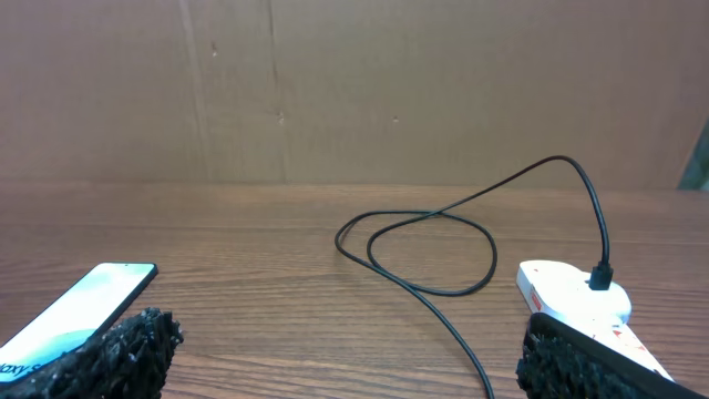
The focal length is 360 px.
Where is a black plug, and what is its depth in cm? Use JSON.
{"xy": [602, 275], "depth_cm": 29.2}
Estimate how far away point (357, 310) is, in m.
0.356
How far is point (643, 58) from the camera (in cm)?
50.4
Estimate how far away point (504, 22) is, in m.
0.500
